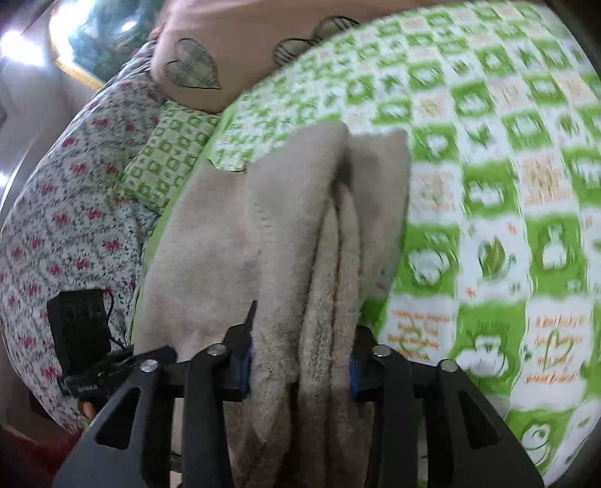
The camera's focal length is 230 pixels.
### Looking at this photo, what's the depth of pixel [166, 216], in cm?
54.8 centimetres

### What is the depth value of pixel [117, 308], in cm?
44.9 centimetres

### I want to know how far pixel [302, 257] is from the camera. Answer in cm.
10.5 centimetres

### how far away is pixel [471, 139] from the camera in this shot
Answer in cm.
11.8 centimetres

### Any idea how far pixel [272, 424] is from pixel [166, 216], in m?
0.612 metres

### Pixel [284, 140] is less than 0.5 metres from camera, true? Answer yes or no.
yes

